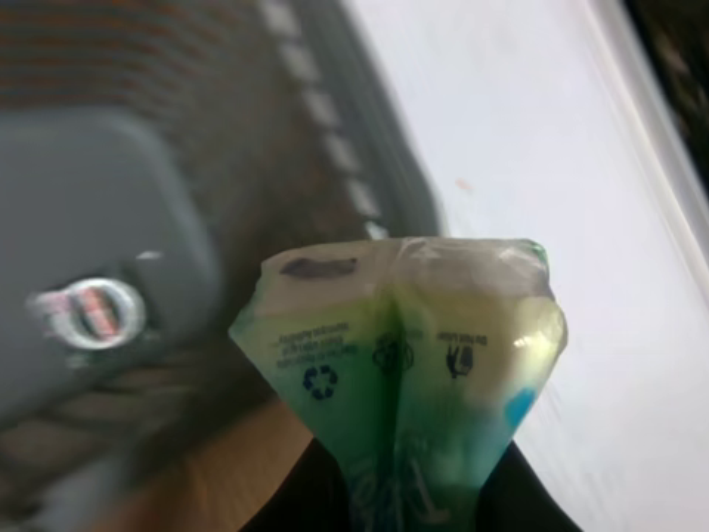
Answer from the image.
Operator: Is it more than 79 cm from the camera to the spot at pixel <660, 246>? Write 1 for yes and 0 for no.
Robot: 0
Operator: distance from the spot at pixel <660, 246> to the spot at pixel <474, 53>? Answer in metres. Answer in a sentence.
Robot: The straight-line distance between the spot at pixel <660, 246> and the spot at pixel <474, 53> is 0.271 m.
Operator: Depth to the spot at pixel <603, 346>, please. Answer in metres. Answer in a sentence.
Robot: The spot at pixel <603, 346> is at a depth of 0.508 m.
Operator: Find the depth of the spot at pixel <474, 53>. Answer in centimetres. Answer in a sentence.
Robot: The estimated depth of the spot at pixel <474, 53> from the camera is 49.3 cm.
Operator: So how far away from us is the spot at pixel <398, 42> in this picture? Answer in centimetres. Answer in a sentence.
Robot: The spot at pixel <398, 42> has a depth from the camera of 54.7 cm.
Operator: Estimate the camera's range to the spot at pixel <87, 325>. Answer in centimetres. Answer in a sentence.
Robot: The estimated depth of the spot at pixel <87, 325> from the camera is 38.7 cm.
